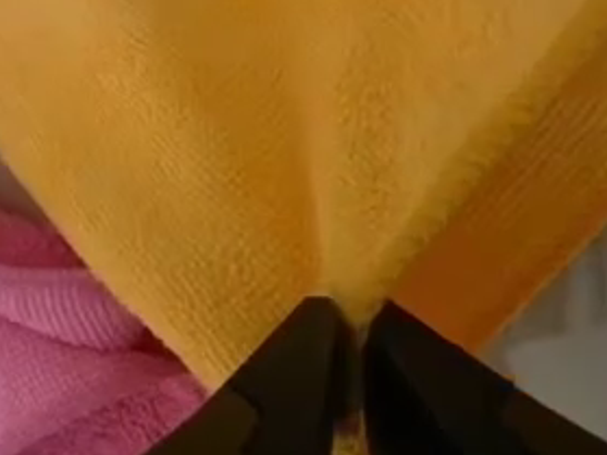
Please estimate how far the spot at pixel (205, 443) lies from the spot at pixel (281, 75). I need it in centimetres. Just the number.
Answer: 8
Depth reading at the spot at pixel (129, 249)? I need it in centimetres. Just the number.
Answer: 13
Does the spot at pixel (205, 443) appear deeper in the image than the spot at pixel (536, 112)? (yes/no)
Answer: No.
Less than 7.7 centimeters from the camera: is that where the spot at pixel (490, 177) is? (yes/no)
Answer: No.
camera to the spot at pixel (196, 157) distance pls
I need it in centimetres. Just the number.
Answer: 13
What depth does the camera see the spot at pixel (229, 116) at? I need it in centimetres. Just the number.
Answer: 13
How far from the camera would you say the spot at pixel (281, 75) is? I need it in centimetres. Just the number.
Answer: 13
